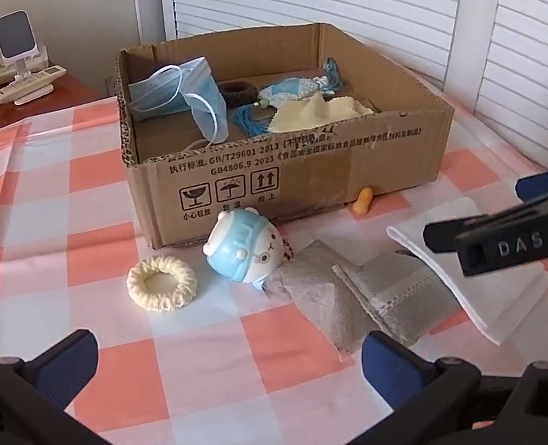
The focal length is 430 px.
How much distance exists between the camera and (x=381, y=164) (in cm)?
31.9

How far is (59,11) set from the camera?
803 mm

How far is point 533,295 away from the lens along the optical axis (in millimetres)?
272

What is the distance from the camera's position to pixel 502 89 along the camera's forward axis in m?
0.47

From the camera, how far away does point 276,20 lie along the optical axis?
2.421 feet

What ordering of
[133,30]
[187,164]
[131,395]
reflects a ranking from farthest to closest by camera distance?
[133,30]
[187,164]
[131,395]

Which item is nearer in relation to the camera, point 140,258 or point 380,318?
point 380,318

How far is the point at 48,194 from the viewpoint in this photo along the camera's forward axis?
34.6cm

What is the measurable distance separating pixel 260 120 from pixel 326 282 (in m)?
0.20

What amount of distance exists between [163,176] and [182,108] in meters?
0.18

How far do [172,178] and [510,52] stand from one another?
432 mm

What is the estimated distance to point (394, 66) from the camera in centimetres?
37.4

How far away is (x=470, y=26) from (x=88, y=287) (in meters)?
0.51

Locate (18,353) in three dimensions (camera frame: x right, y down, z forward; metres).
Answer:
(-0.162, 0.084, 0.230)

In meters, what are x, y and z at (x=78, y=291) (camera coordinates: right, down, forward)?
(-0.134, 0.047, 0.271)

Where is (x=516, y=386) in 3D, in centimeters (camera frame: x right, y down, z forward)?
(5.2, 3.4, 7.6)

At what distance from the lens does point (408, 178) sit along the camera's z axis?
0.34 metres

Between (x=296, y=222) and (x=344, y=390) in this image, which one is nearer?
(x=344, y=390)

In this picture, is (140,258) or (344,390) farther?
(140,258)

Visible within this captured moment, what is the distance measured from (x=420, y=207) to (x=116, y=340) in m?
0.25

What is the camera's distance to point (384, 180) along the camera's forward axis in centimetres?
33.2

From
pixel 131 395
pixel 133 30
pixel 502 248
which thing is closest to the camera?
pixel 502 248

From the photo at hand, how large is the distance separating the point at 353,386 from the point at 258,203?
140 mm
